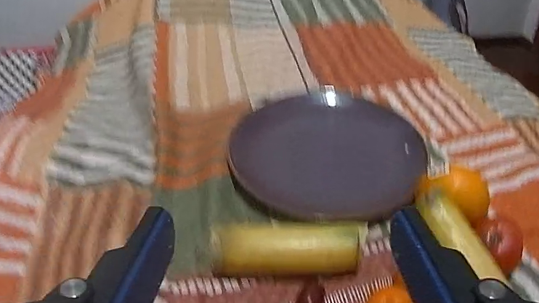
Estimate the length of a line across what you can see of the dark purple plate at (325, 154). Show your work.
True size ≈ 20.2 cm
Opposite edges: (228, 153), (426, 153)
Size in pixels = 426 − 228 = 198 px
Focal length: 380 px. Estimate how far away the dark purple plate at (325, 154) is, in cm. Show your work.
Depth = focal length × true size ÷ size in pixels = 380 × 20.2 ÷ 198 = 38.8 cm
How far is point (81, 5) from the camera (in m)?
1.277
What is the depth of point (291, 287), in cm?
26.3
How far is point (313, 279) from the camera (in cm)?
26.8
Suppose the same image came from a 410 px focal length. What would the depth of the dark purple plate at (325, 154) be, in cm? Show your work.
Depth = focal length × true size ÷ size in pixels = 410 × 20.2 ÷ 198 = 41.8 cm
